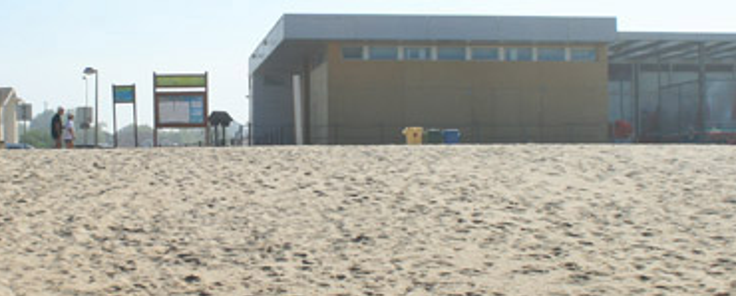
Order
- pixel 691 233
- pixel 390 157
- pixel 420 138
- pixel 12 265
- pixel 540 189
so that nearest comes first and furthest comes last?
pixel 12 265 < pixel 691 233 < pixel 540 189 < pixel 390 157 < pixel 420 138

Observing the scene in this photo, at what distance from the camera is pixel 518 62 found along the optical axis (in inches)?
1358

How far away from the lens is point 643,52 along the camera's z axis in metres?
42.8

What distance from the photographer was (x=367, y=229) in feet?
36.9

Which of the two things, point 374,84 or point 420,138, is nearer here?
point 420,138

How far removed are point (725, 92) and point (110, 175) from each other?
3064 cm

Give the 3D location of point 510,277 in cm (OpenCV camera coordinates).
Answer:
(133, 123, 932)

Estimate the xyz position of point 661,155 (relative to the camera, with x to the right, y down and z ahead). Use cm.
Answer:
(541, 14, 1853)

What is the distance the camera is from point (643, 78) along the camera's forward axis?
45.7m

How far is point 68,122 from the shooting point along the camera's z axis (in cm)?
2536

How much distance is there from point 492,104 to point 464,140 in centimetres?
163

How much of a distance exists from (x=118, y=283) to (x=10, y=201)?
454cm

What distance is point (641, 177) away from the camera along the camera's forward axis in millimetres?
15511

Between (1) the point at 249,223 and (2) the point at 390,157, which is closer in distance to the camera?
(1) the point at 249,223

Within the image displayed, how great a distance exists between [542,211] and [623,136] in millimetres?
26974

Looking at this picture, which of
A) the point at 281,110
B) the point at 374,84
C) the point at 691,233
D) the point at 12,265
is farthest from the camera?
the point at 281,110

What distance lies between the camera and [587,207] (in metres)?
12.9

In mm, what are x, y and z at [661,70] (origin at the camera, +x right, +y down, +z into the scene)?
(13306, -3588, 45447)

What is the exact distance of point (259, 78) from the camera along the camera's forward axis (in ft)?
153

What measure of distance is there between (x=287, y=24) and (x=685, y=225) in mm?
21373

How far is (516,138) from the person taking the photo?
34271 millimetres

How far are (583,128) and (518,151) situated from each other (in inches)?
670

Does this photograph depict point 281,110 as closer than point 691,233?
No
